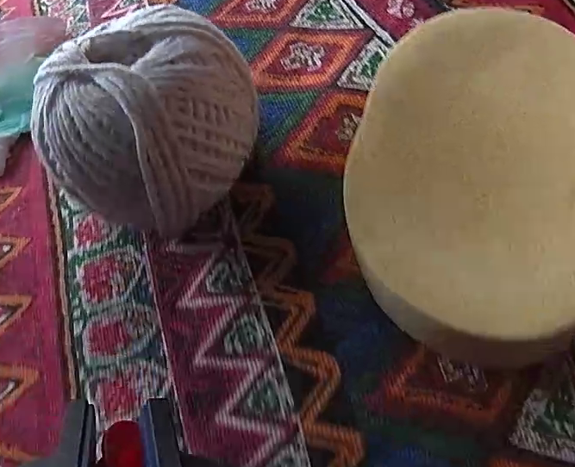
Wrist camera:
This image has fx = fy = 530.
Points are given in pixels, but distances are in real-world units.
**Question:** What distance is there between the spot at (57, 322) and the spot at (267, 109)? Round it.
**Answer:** 10 cm.

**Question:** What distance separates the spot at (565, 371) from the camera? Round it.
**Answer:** 12 cm.

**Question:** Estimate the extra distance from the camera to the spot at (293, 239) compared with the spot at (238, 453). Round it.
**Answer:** 3 cm.

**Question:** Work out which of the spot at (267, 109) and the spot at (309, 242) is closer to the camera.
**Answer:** The spot at (309, 242).

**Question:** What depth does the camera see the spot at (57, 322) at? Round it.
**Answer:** 16 cm.

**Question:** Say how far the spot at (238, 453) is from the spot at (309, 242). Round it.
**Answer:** 6 cm.

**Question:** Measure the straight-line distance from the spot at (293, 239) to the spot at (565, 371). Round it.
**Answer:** 9 cm.

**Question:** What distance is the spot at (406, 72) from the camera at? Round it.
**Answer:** 15 cm.

